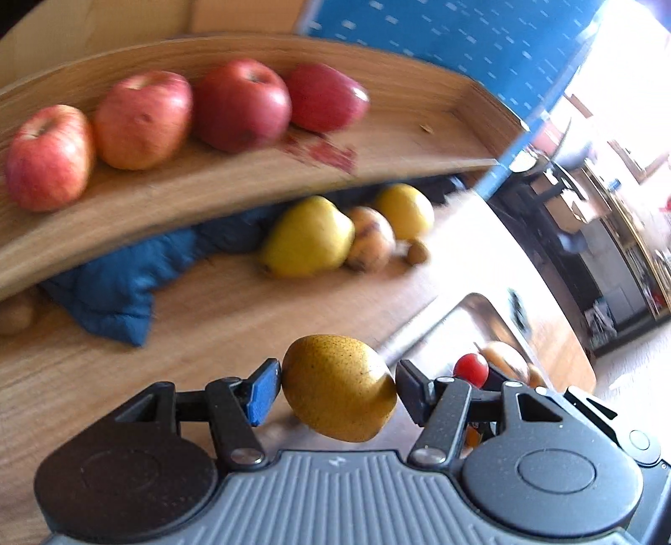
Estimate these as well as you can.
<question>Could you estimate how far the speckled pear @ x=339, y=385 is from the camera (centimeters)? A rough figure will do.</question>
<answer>13</answer>
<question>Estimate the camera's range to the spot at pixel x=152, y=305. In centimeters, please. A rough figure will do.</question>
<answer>19</answer>
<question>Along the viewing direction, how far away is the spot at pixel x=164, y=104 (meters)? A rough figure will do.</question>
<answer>0.13</answer>
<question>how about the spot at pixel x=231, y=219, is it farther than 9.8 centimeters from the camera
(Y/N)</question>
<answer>Y</answer>
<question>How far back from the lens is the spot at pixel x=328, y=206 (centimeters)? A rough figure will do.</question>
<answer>22</answer>
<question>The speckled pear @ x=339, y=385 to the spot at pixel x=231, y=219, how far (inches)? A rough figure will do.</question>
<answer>5</answer>
